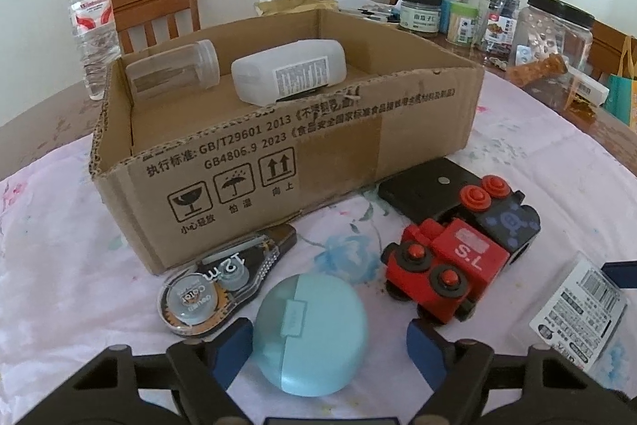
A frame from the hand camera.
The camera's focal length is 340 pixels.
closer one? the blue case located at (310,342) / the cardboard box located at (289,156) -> the blue case
